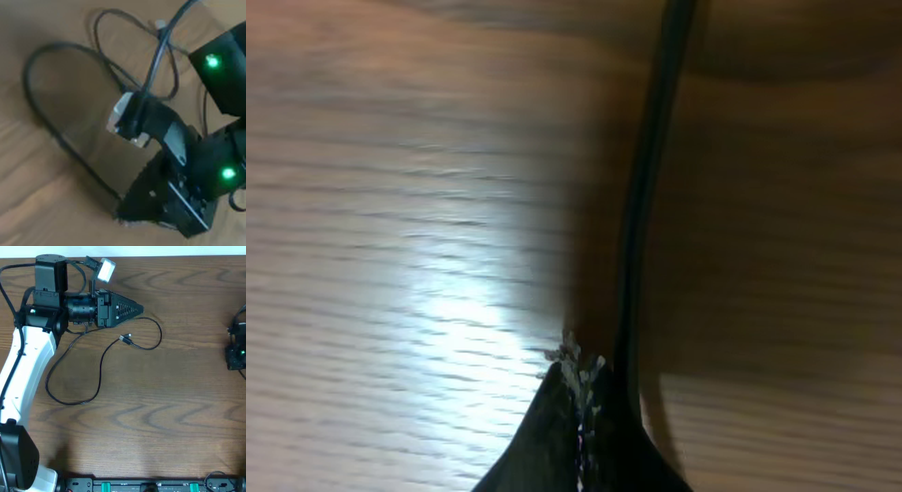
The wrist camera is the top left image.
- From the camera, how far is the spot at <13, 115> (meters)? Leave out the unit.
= 0.488
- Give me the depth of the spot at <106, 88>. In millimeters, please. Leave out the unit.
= 594
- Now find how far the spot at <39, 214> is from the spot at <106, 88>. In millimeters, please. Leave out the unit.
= 203
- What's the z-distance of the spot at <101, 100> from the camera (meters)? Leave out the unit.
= 0.580
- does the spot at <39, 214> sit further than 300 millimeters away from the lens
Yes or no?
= yes
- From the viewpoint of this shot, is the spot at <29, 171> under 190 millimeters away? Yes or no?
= no
